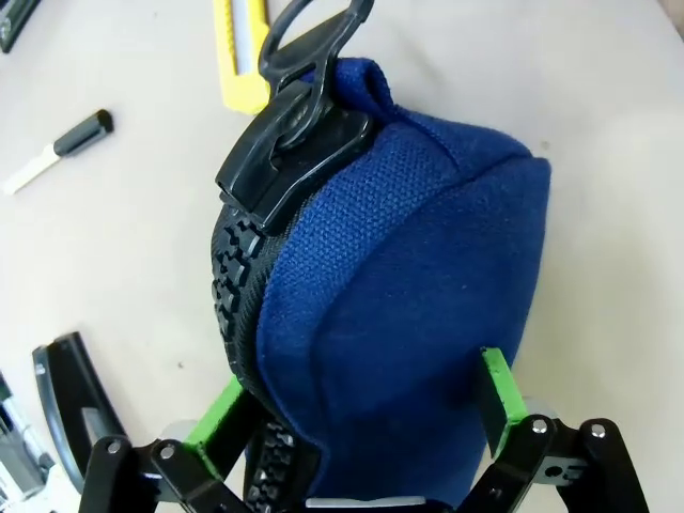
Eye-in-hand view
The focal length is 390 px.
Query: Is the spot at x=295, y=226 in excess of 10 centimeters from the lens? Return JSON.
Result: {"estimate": false}
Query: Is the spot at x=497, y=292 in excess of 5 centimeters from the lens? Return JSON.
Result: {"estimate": true}
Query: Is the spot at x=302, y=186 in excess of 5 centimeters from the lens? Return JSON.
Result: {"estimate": true}
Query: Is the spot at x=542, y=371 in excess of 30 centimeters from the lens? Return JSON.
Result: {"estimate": false}
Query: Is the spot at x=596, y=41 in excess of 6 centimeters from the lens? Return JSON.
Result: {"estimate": true}
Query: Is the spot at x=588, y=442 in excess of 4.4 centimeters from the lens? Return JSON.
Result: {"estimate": true}
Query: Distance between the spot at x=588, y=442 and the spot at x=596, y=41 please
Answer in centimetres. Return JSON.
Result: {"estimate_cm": 14.7}
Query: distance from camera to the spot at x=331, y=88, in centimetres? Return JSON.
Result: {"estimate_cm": 8.5}
